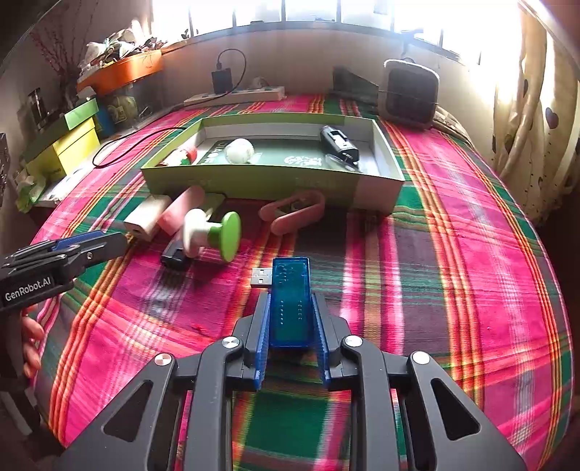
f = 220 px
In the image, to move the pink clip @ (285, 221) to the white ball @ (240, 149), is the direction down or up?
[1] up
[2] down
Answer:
[1] up
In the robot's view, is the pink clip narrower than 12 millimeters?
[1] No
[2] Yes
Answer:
[1] No
